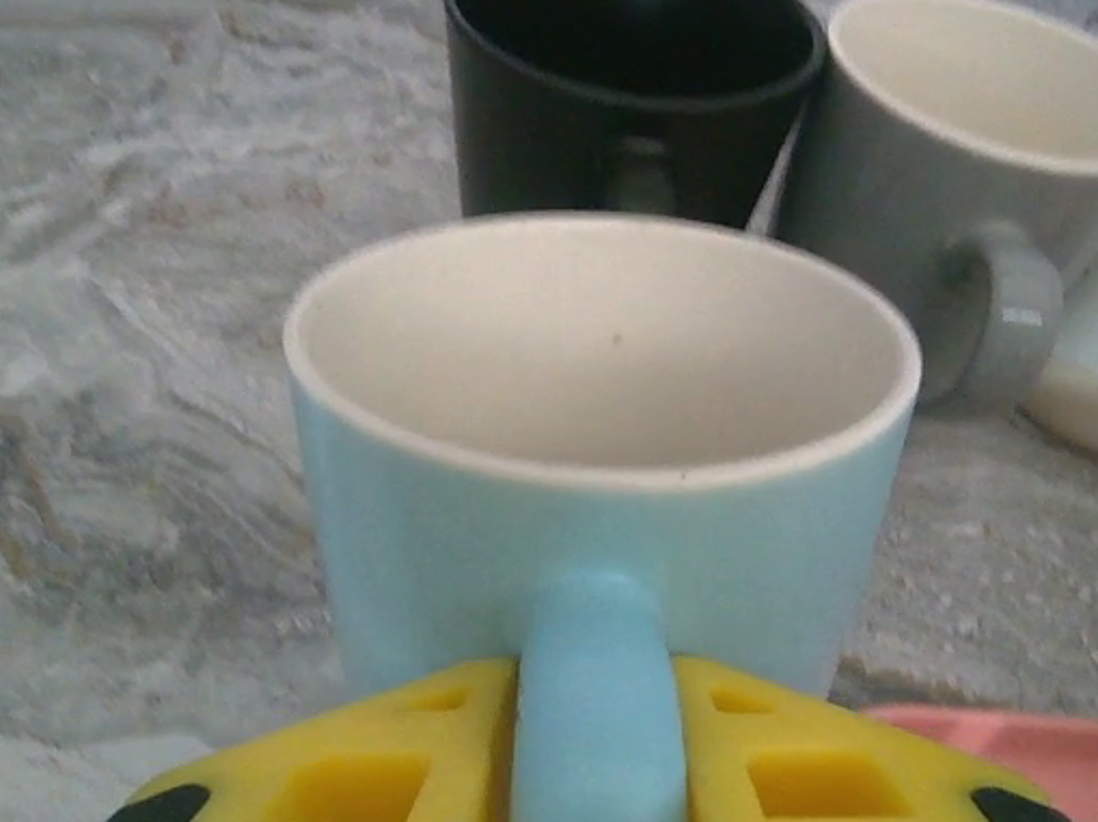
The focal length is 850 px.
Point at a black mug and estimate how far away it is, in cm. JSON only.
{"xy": [630, 74], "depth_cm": 22.4}
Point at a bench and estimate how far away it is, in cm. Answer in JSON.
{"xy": [91, 408], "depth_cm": 22.3}
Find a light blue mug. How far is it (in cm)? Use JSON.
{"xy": [587, 516], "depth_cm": 9.0}
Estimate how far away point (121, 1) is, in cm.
37.4
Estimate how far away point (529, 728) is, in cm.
7.0
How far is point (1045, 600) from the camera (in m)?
0.22
